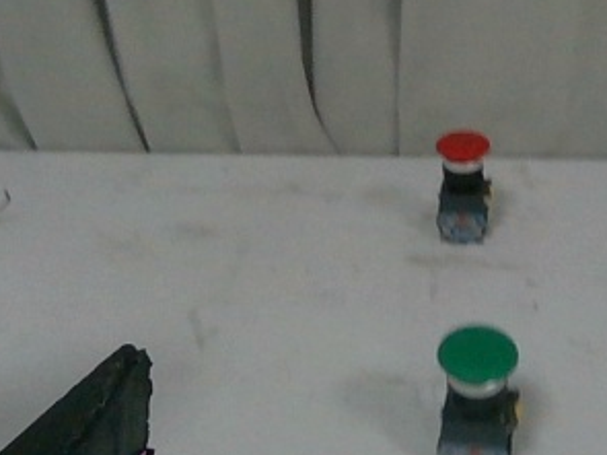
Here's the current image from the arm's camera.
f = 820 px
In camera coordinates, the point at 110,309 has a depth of 57.1 cm.
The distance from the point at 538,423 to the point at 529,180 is 26.1 cm.
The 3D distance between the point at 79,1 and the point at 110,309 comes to 25.6 cm.
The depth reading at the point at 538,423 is 44.2 cm.
